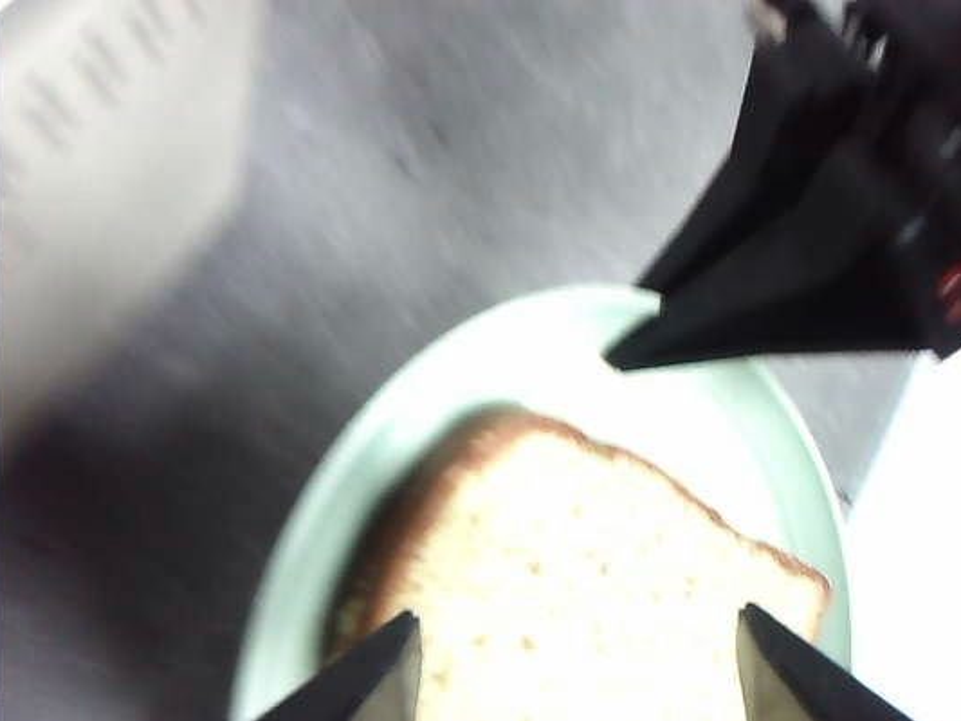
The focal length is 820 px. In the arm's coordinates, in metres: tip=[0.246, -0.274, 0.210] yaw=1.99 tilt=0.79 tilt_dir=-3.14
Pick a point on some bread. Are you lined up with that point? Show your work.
Bread: at (585, 666)
Going straight down, the gripper lands at: (486, 660)
Offset right in the image ≈ 0.024 m
Offset up in the image ≈ 0.000 m
Image right, in the arm's axes = (cos(yaw), sin(yaw)) = (cos(1.99), sin(1.99)) = (-0.407, 0.913)
Image up, in the arm's axes = (-sin(yaw), cos(yaw)) = (-0.913, -0.407)
Move = offset right × image right + offset up × image up = 0.024 × (-0.407, 0.913) + 0.000 × (-0.913, -0.407) = (-0.010, 0.022) m
Goal = tip + move = (0.246, -0.274) + (-0.010, 0.022) = (0.236, -0.252) m
Length of the move = √((-0.010)² + 0.022²) = 0.024 m
Lined up (within 0.02 m)? 0.024 ≥ 0.02, so no
